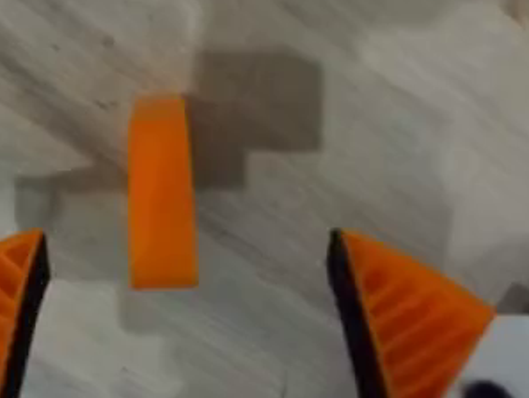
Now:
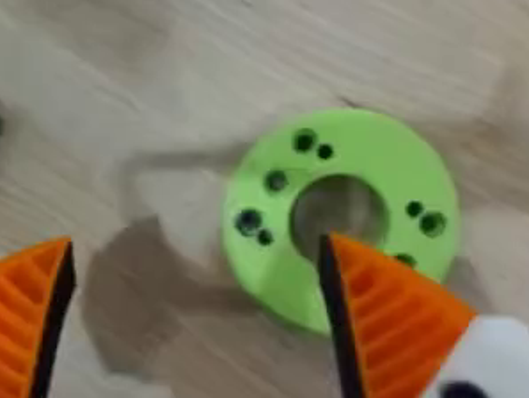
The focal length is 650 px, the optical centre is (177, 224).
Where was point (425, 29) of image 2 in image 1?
out of view
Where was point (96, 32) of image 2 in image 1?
out of view
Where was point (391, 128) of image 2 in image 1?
out of view
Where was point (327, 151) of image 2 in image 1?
out of view
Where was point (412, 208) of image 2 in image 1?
out of view
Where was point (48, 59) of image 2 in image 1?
out of view
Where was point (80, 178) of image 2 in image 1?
out of view
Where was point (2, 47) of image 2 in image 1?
out of view
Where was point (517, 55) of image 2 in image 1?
out of view
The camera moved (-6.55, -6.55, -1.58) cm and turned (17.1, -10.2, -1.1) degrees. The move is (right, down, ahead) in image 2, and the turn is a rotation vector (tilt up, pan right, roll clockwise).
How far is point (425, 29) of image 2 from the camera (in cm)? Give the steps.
In image 1: out of view, so can't triangulate
Estimated depth ≈ 26.2 cm
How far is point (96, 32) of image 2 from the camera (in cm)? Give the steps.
In image 1: out of view, so can't triangulate
Estimated depth ≈ 28.3 cm
